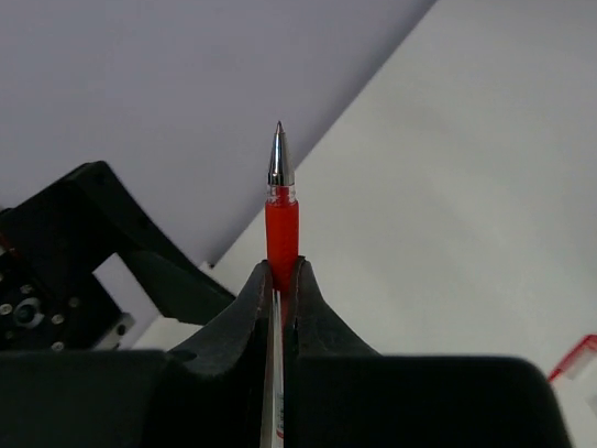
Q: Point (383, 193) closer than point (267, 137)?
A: Yes.
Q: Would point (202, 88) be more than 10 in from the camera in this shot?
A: Yes.
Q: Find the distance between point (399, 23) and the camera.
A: About 23.2 in.
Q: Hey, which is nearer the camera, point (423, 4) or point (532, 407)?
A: Point (532, 407).
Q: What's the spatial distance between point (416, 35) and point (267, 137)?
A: About 9.6 in.
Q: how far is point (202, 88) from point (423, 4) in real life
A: About 12.7 in.
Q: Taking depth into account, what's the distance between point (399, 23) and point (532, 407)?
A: About 25.2 in.
